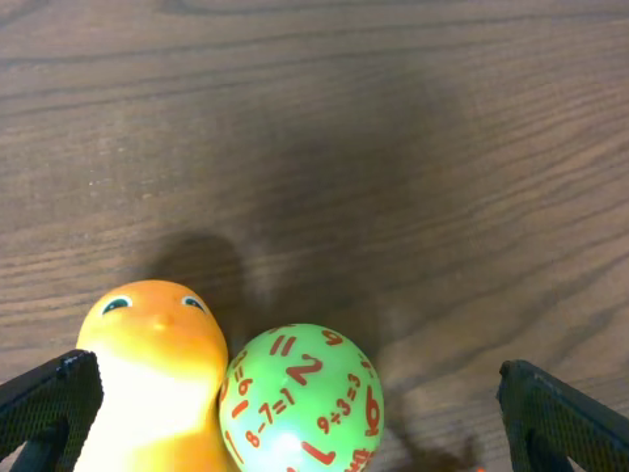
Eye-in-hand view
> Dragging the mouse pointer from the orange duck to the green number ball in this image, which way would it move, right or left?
right
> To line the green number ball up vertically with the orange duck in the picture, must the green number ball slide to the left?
yes
